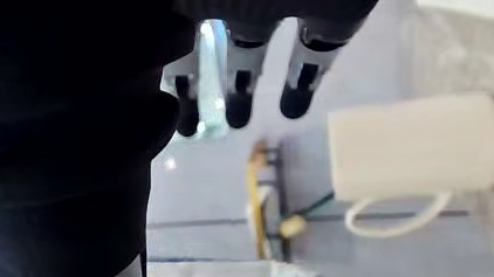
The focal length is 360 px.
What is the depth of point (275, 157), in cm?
66.0
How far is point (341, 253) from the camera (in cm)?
77.9
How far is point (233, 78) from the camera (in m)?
0.155
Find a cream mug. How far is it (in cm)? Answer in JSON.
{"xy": [417, 146], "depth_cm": 28.3}
